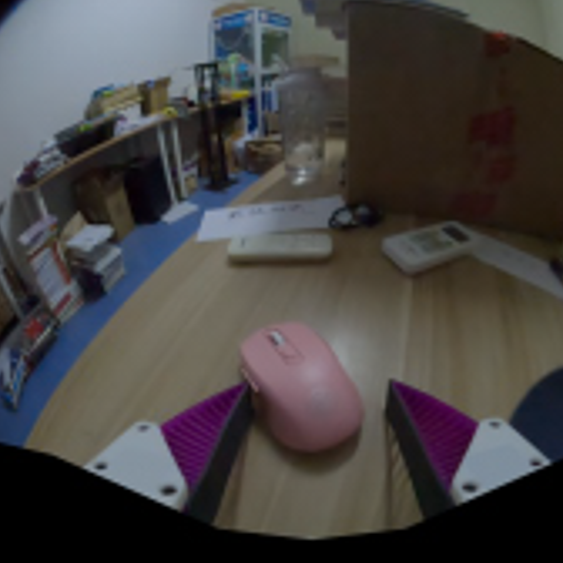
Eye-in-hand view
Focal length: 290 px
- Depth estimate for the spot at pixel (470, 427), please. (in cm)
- 9.0 cm
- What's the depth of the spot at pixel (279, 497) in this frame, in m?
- 0.144 m
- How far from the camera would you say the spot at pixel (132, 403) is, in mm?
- 200 mm
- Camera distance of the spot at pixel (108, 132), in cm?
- 152.0 cm
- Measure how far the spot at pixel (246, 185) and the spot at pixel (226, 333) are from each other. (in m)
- 2.394 m
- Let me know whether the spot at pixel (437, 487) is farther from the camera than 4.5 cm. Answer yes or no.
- Yes
